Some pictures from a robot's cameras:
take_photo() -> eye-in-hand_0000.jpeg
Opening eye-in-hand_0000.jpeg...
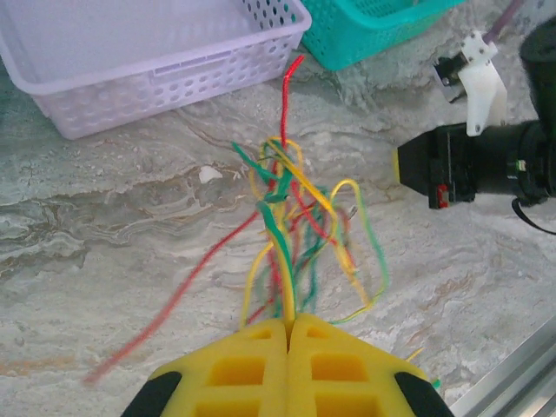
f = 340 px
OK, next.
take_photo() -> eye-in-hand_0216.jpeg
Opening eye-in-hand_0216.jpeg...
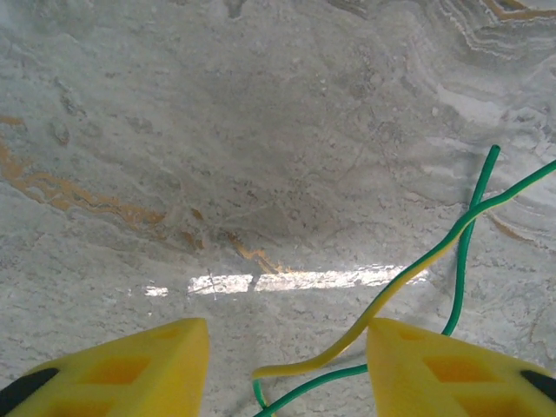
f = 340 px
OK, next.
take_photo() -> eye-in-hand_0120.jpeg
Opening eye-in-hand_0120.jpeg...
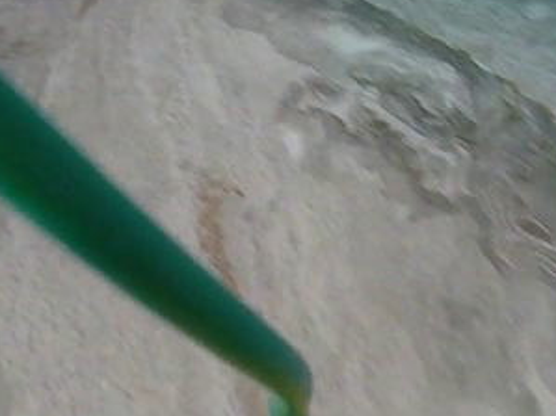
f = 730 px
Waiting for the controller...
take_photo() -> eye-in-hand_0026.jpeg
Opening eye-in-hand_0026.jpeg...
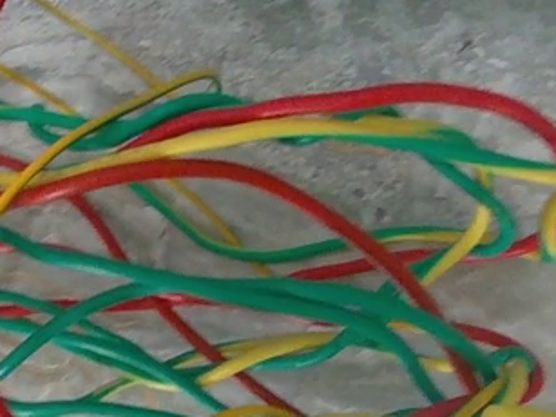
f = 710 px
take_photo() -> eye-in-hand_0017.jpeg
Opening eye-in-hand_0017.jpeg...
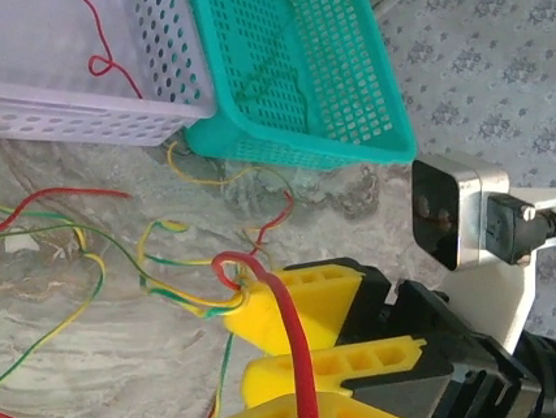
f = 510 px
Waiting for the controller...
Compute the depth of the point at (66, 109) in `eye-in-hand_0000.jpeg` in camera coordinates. 26.5 cm
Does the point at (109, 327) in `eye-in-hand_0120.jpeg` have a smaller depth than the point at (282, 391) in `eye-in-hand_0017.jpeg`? no
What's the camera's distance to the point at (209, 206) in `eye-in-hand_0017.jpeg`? 47.6 cm
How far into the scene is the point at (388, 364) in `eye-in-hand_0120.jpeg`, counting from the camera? 22.2 cm
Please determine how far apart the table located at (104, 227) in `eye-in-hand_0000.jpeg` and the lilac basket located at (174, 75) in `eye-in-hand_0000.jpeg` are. 14.3 cm
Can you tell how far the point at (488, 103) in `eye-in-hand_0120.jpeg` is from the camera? 27.9 cm
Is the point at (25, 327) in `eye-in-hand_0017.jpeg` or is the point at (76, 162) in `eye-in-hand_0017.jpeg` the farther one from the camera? the point at (76, 162) in `eye-in-hand_0017.jpeg`
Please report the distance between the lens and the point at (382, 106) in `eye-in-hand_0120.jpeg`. 29.7 cm
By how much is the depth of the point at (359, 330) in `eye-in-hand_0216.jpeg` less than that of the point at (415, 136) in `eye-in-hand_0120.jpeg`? 14.4 cm
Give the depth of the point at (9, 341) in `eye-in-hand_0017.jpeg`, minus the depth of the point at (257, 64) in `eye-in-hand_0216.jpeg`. 22.5 cm
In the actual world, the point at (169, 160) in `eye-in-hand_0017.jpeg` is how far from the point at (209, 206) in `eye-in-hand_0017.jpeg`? 5.4 cm
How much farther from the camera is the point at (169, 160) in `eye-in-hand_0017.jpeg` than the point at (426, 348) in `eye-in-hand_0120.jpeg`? 24.5 cm
